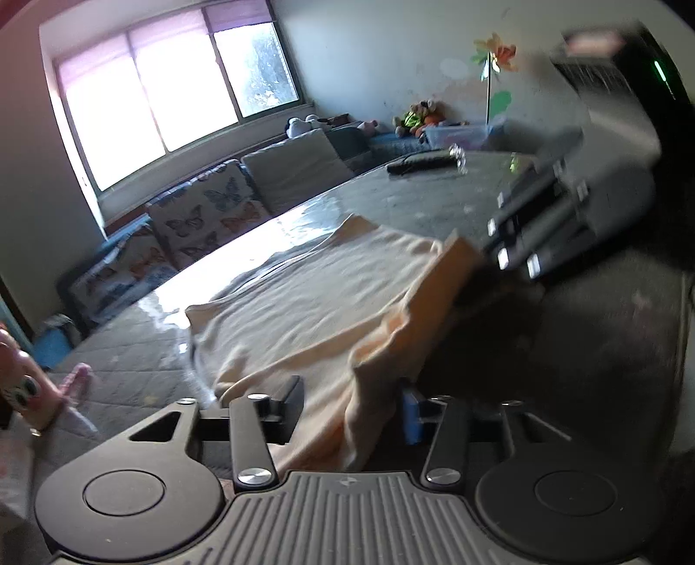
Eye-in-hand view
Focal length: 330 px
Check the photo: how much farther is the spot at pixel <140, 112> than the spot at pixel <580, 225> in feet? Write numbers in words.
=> Six feet.
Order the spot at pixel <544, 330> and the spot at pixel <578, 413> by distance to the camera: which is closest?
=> The spot at pixel <578, 413>.
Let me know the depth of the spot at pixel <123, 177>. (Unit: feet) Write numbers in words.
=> Seven feet.
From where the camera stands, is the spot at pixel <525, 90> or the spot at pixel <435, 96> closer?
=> The spot at pixel <525, 90>.
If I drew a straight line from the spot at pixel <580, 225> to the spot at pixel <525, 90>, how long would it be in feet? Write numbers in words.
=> Six feet.
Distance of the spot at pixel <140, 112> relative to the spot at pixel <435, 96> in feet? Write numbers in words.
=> Seven feet.
